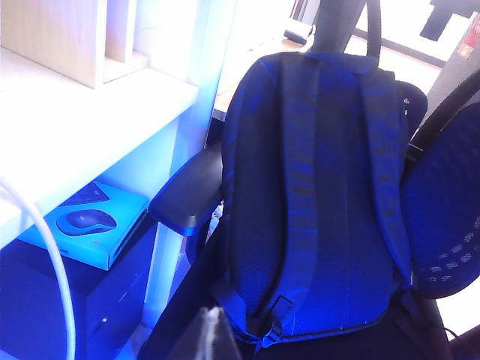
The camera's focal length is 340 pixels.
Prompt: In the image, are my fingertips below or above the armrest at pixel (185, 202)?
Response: The fingertips appear below the armrest at pixel (185, 202) in the image.

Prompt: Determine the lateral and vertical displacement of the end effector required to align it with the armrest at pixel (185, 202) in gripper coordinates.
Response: In the end effector's frame, pointing the fingers straight at the armrest at pixel (185, 202) calls for a shift of 7.6 cm left and 16.8 cm down.

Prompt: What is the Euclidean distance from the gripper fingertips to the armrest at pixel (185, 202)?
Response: The gap from the gripper tips to the armrest at pixel (185, 202) is around 36.9 cm.

